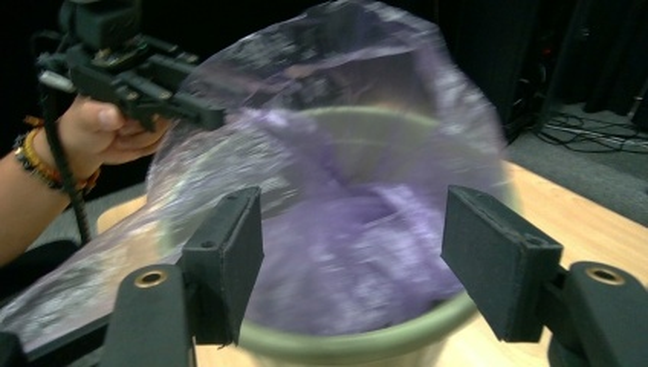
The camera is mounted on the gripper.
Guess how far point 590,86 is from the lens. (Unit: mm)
1765 millimetres.
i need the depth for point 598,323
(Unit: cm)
5.1 centimetres.
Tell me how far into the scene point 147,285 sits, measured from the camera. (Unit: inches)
2.4 inches.
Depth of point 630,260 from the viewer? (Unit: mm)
369 millimetres.
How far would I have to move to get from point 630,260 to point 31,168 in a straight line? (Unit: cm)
64.0 centimetres.
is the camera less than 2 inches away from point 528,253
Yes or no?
No.
